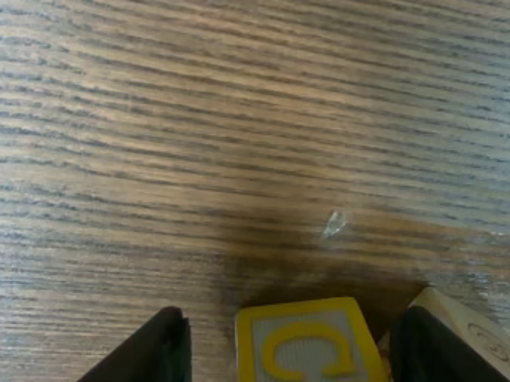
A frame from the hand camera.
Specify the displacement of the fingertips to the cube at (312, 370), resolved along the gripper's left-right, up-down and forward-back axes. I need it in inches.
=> Right by 0.1 inches, then down by 0.3 inches, then back by 0.1 inches.
